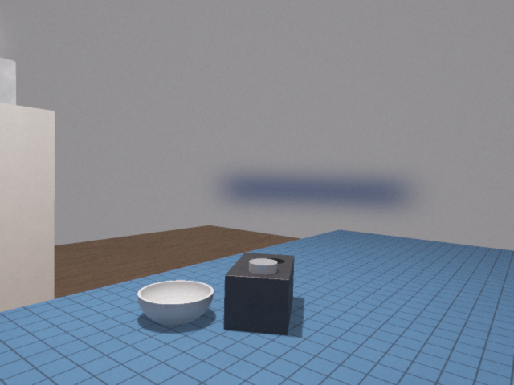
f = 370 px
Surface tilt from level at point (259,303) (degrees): 90°
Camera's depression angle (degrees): 3°
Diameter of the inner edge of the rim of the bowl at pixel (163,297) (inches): 3.6 inches
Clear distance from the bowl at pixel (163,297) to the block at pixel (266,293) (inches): 0.9 inches
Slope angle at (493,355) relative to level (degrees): 0°
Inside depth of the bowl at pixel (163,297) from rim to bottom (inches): 1.1 inches
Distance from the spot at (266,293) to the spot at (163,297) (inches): 6.5 inches
